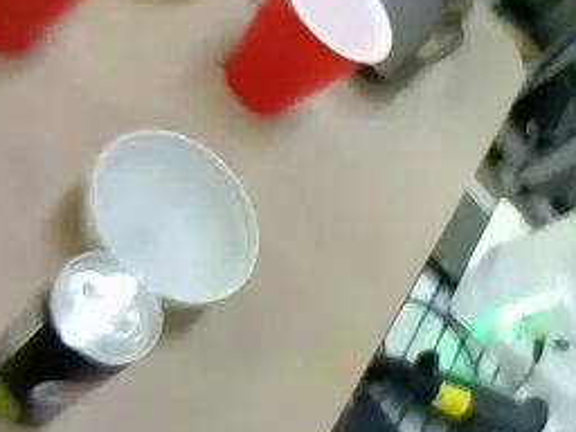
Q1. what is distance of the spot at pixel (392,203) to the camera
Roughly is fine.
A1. around 70 centimeters

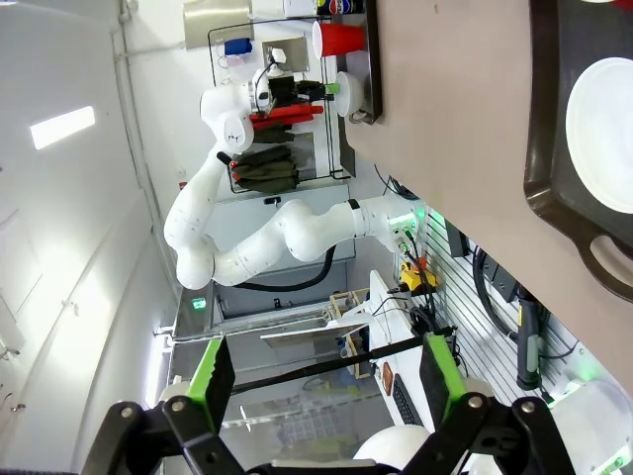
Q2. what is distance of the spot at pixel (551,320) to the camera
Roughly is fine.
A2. around 53 centimeters

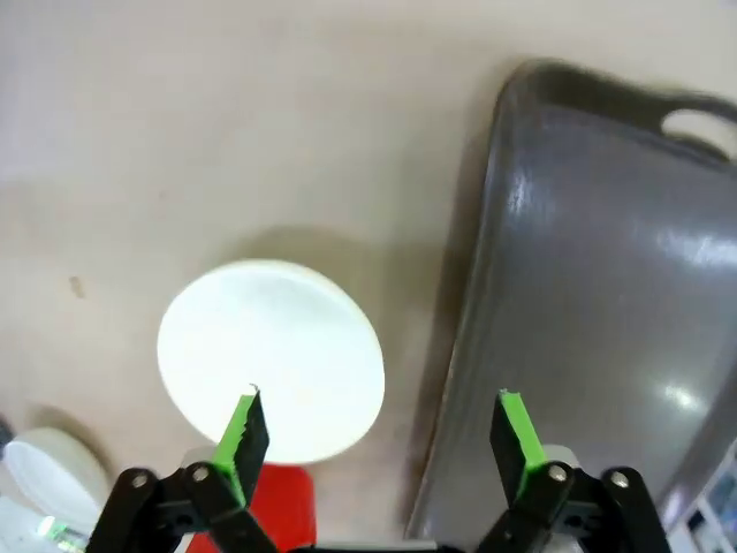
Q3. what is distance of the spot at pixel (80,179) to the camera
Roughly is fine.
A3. around 20 centimeters

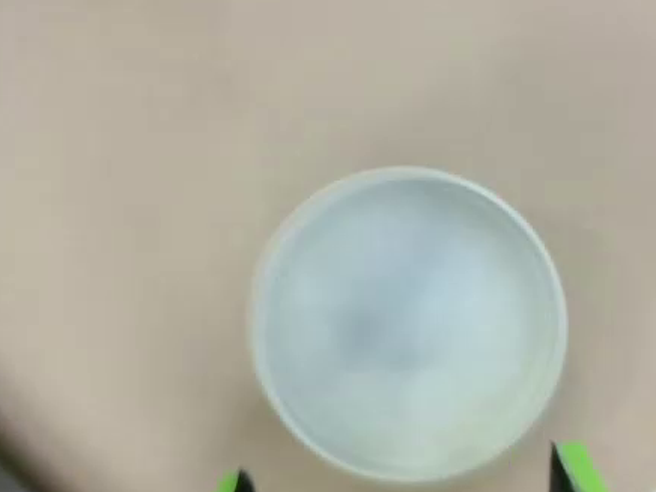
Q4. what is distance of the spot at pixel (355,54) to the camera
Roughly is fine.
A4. around 23 centimeters

